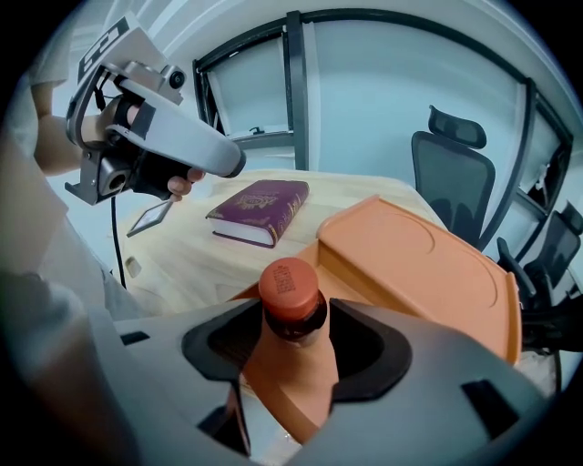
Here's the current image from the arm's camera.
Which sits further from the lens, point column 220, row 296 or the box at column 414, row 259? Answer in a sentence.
I'd go with point column 220, row 296.

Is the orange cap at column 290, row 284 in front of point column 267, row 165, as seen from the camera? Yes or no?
yes

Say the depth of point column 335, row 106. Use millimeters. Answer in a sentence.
It's roughly 668 millimetres from the lens.

